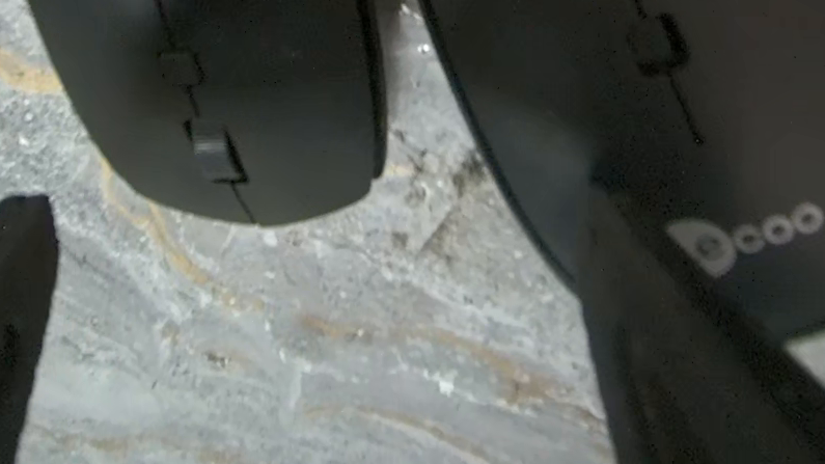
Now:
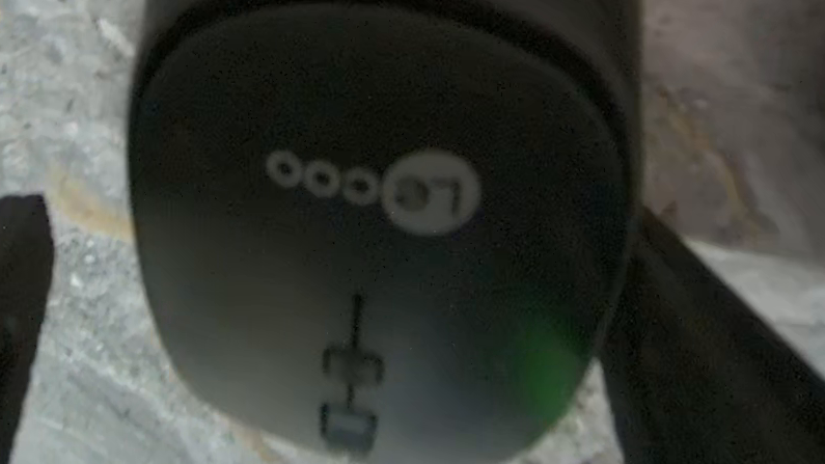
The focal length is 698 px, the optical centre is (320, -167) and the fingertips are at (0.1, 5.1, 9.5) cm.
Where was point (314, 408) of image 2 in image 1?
[180, 127]
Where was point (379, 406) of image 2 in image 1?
[219, 112]
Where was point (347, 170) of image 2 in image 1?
out of view
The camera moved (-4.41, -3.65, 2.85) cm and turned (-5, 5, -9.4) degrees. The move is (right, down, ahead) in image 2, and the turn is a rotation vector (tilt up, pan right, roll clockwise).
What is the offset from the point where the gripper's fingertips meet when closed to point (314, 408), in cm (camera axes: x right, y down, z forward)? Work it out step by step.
Same point in image 1: (180, 127)
Lens distortion: small
With the camera's turn undone = (180, 127) rotated by (5, -5, 9.4) degrees = (80, 33)
Shift in y = 33 - 408 = -375 px
Pixels from centre = 33 - (-167) = 200 px
Depth = (focal length · move down - pixels from centre · move ahead) / shift = (698 · (-3.65) - 200 · 2.85) / (-375) = (-2547.7 - 570) / (-375) = -3117.7 / (-375) = 8.3 cm
Right of the camera ≈ -0.1 cm
Down from the camera ≈ 6.4 cm
Offset = (right, down, depth) - fingertips = (-0.1, 6.4, 8.3) - (0.1, 5.1, 9.5) = (-0.2, 1.3, -1.2) cm
If I closed now, would that point be between the fingertips? yes
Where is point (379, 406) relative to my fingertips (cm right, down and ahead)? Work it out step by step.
Same point in image 1: (219, 112)
Lens distortion: small
With the camera's turn undone = (219, 112) rotated by (5, -5, 9.4) degrees = (121, 24)
Shift in y = 24 - 406 = -382 px
Pixels from centre = 24 - (-167) = 191 px
Depth = (focal length · move down - pixels from centre · move ahead) / shift = (698 · (-3.65) - 191 · 2.85) / (-382) = (-2547.7 - 544.35) / (-382) = -3092.05 / (-382) = 8.1 cm
Right of the camera ≈ 0.7 cm
Down from the camera ≈ 6.2 cm
Offset = (right, down, depth) - fingertips = (0.7, 6.2, 8.1) - (0.1, 5.1, 9.5) = (0.6, 1.1, -1.4) cm
If I closed now, would that point be between the fingertips? yes
